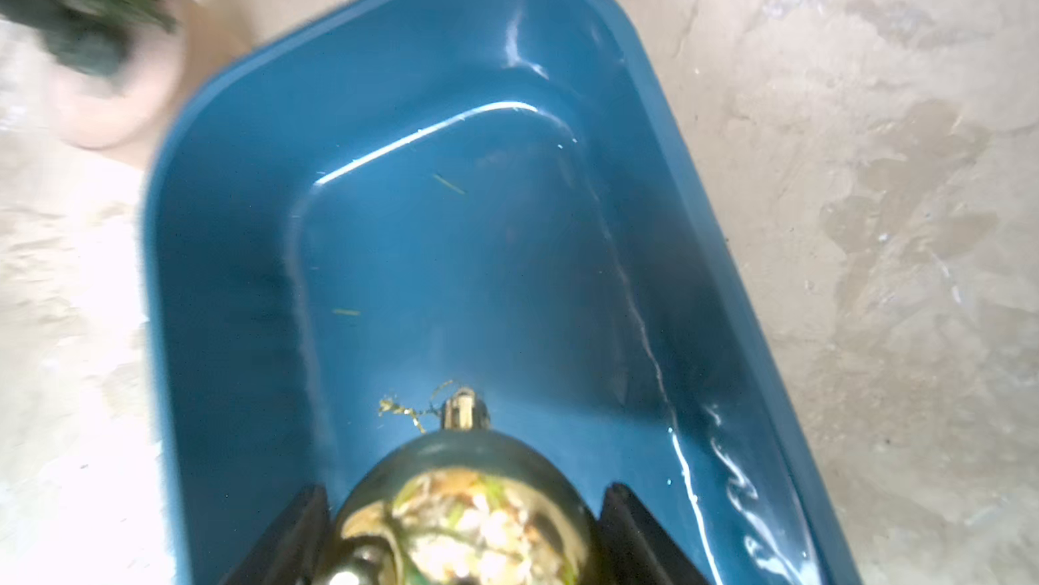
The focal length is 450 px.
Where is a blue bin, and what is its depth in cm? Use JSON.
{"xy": [426, 210], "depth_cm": 19.2}
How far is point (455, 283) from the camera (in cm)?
18.4
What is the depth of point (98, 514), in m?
0.22
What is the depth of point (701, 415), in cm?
14.4
